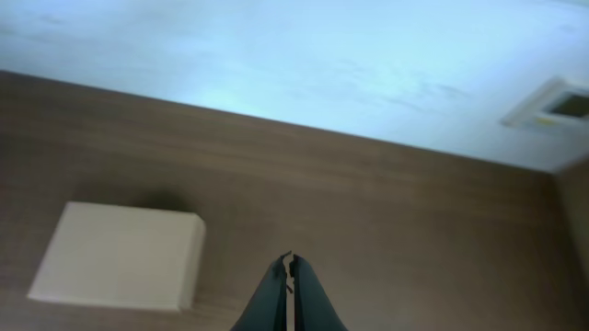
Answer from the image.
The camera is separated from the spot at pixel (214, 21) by 486 mm.
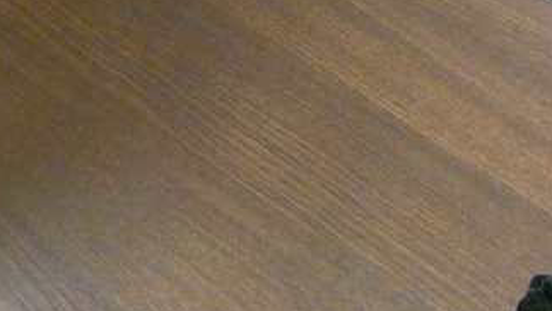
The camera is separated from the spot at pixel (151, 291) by 411 mm.
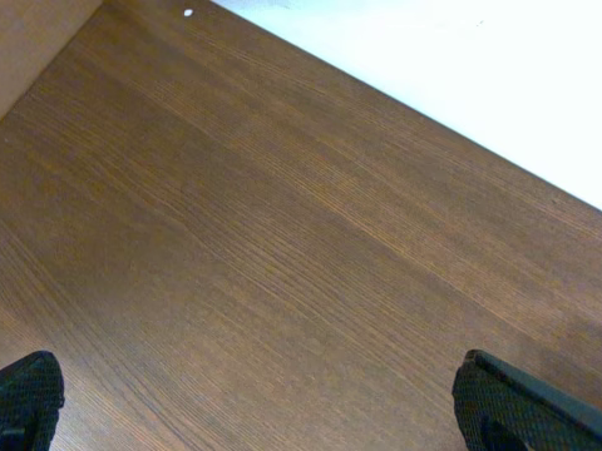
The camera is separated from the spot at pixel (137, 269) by 418 mm.
